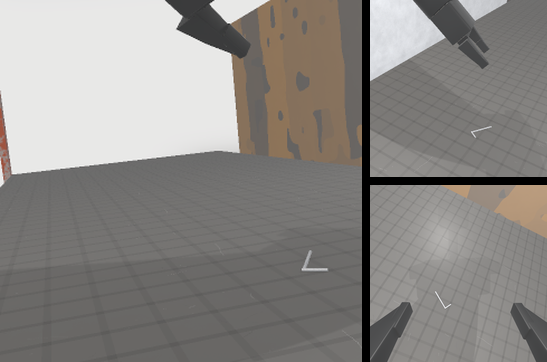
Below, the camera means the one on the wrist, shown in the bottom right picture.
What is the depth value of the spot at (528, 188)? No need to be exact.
It's 41 centimetres away.
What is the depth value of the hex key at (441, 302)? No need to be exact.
It's 30 centimetres away.
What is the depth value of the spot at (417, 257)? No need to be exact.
It's 33 centimetres away.
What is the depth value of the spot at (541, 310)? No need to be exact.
It's 36 centimetres away.
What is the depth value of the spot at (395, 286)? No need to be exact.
It's 29 centimetres away.
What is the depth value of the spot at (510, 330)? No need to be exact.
It's 32 centimetres away.
